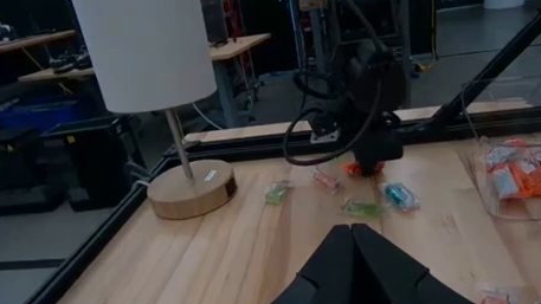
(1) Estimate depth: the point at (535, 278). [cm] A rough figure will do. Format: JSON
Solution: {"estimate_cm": 34}
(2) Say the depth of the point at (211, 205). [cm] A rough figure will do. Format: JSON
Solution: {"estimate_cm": 59}
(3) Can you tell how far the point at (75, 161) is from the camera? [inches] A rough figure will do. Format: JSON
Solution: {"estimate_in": 95}
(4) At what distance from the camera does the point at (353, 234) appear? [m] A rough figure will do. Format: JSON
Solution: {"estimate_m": 0.09}
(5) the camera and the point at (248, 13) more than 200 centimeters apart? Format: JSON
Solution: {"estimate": true}
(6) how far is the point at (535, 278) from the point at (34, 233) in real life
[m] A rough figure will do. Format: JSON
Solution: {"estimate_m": 2.65}
